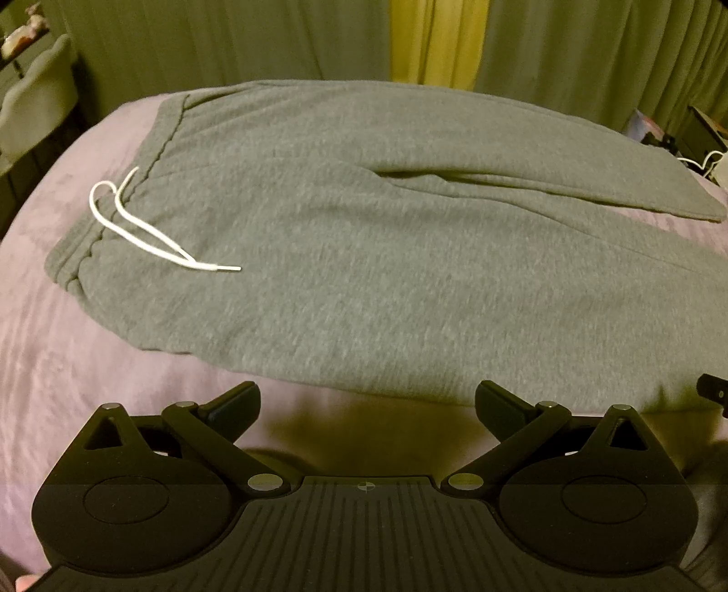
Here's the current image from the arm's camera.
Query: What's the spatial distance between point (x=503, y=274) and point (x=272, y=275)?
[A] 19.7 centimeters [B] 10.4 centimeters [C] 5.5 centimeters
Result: A
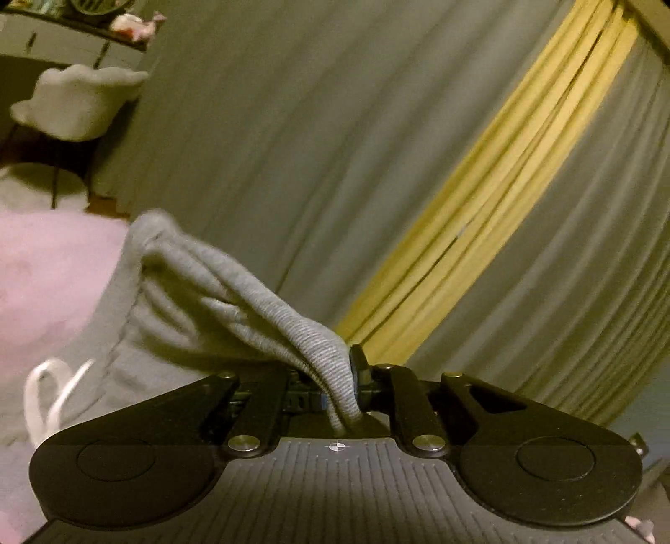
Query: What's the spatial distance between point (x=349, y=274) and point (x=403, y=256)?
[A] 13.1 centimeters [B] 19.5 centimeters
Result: B
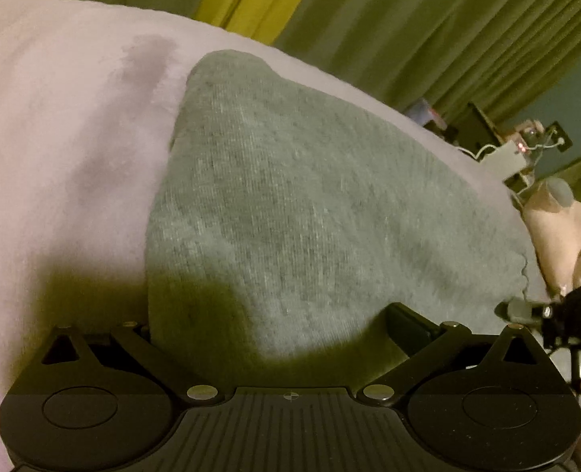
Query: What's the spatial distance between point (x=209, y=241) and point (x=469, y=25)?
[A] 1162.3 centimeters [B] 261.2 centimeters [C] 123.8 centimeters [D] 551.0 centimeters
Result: C
